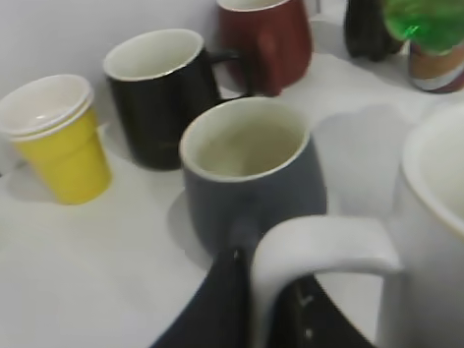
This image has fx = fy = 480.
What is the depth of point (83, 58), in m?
0.441
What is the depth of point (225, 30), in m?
0.454
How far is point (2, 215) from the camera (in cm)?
39.6
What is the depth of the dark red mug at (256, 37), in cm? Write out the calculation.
Actual size ≈ 8.8 cm
Opposite edges: (220, 45), (309, 27)
Apparent size = √((309 − 220)² + (45 − 27)²) = 91 px
Depth = focal length × actual size / apparent size = 480 × 8.8 / 91 = 46.4 cm
